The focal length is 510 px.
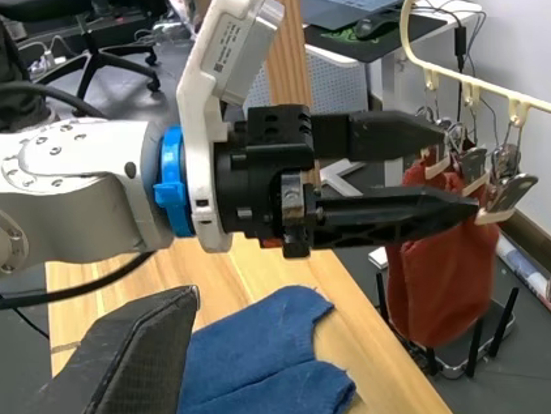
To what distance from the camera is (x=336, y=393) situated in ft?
1.280

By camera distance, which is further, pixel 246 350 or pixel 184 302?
pixel 246 350

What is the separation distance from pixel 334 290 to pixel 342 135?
26.0 cm

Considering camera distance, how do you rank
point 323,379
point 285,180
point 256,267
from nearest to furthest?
point 285,180
point 323,379
point 256,267

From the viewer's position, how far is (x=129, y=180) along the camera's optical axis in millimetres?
228

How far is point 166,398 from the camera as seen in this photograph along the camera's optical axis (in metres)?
0.086

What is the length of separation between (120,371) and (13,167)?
192 millimetres

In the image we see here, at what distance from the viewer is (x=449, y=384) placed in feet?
3.358

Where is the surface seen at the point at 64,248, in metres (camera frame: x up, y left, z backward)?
(-0.019, 0.094, -0.242)

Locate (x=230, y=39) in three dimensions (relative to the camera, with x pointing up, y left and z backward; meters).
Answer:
(0.065, 0.017, -0.206)

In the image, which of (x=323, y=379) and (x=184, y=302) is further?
(x=323, y=379)

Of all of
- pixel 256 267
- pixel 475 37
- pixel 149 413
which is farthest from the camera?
pixel 475 37

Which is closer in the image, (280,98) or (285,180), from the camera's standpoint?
(285,180)

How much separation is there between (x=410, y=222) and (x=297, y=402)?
0.237 m

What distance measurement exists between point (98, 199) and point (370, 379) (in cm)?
28.1

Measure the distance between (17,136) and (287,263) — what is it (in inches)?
13.14

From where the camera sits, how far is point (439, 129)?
267 mm

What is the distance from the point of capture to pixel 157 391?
8.2 centimetres

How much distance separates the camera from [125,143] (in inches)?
9.23

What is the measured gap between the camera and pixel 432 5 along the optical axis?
1.201 meters

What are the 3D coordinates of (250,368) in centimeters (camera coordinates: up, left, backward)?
(-13.8, 2.1, -43.3)

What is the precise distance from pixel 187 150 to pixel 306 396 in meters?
0.252

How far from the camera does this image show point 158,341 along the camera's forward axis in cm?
8.4
